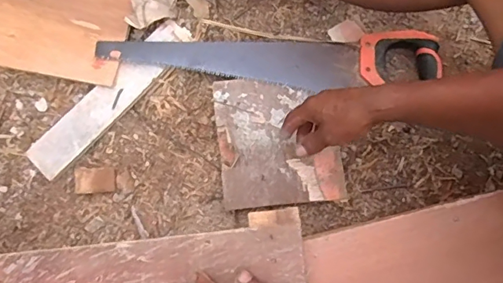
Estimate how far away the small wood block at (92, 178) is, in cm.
67.0
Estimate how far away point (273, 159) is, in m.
0.68
